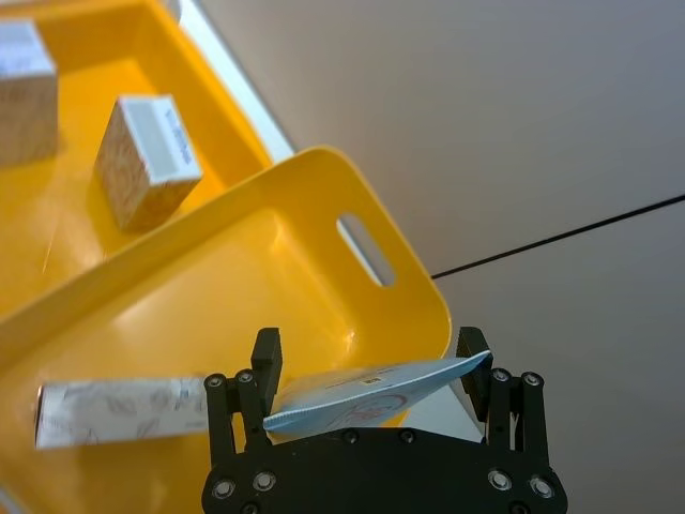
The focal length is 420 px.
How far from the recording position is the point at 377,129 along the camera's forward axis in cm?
38.9

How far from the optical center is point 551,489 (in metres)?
0.109

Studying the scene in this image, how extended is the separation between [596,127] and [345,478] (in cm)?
28.0

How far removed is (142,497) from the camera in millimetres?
299

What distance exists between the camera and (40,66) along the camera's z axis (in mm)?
240

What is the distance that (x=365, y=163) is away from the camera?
420mm

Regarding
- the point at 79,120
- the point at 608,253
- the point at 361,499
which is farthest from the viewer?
the point at 79,120

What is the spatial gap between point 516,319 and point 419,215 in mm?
137

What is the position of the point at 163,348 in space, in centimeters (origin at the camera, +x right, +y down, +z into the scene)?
(-14.6, 7.4, 33.7)

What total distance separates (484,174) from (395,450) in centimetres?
28.1

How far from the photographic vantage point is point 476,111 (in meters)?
0.324

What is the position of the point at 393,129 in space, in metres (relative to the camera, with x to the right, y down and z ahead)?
(0.044, -0.115, 0.379)

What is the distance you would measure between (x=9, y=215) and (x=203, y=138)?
0.160 metres

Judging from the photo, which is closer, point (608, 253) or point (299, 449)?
point (299, 449)

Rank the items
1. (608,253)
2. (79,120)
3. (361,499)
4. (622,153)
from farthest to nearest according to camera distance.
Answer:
(79,120), (608,253), (622,153), (361,499)

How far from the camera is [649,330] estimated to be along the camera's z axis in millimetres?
327

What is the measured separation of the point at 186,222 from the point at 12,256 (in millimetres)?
137

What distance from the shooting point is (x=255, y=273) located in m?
0.399

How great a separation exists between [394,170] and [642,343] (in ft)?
0.833

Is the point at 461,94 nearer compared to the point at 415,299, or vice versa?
the point at 461,94

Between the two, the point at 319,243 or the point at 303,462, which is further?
the point at 319,243

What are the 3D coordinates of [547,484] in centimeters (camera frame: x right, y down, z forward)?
(5.4, 6.1, 11.1)

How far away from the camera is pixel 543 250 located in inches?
13.72
